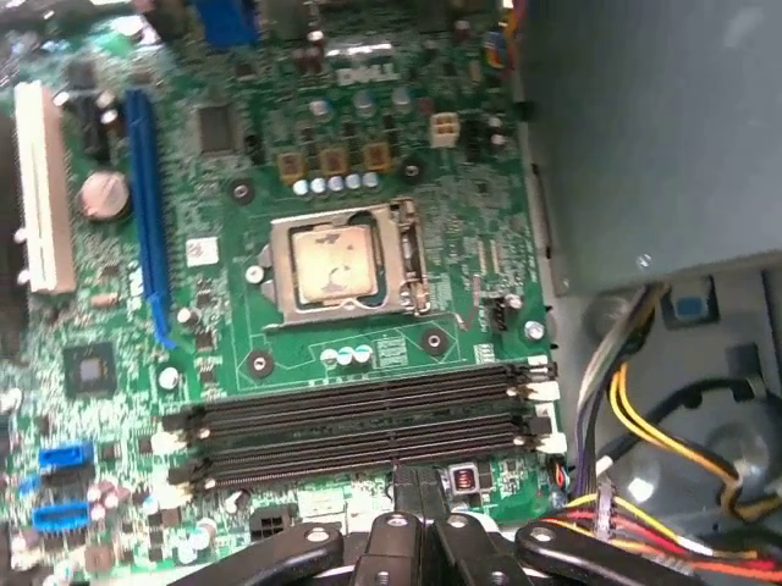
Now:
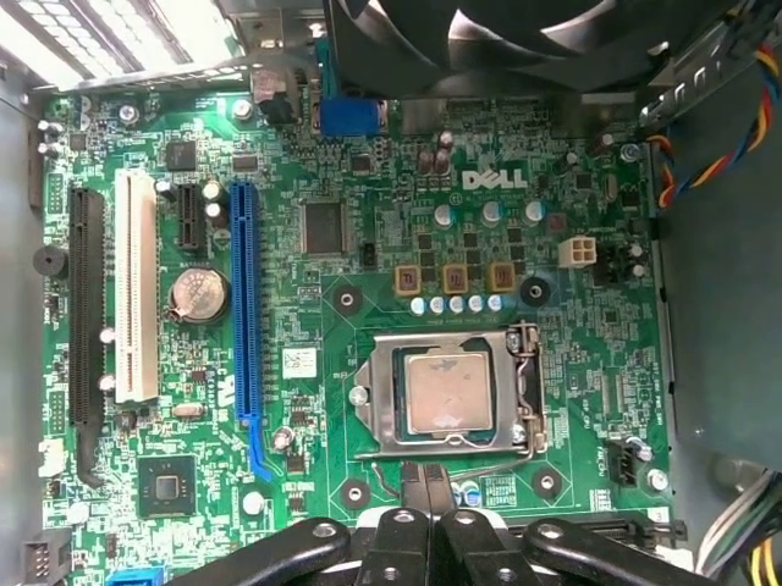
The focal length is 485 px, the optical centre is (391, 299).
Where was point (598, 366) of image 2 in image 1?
[474, 234]
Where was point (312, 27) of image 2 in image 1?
out of view
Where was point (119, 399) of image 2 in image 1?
[34, 288]
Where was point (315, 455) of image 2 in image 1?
[222, 332]
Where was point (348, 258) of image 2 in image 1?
[240, 154]
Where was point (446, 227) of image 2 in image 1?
[325, 119]
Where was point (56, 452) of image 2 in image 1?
out of view
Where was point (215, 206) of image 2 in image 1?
[110, 113]
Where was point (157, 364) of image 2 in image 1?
[72, 262]
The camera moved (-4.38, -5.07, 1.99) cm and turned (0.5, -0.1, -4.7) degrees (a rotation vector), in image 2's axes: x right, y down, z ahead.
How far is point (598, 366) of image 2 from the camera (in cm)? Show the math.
Match in image 1: (474, 234)
Lens distortion: small
Corrected for the turn = (474, 234) rotated by (-0.5, 0.1, 4.7) degrees = (480, 245)
Shift in y = 245 - 366 = -121 px
Pixels from centre = 245 - 299 = -54 px
Depth = (focal length * move down - pixels from centre * move ahead) / shift = (485 * (-5.07) - (-54) * 1.99) / (-121) = (-2458.95 - (-107.46)) / (-121) = -2351.49 / (-121) = 19.4 cm
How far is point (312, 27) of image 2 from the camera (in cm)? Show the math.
Match in image 1: out of view, so can't triangulate
Estimated depth ~ 16.3 cm
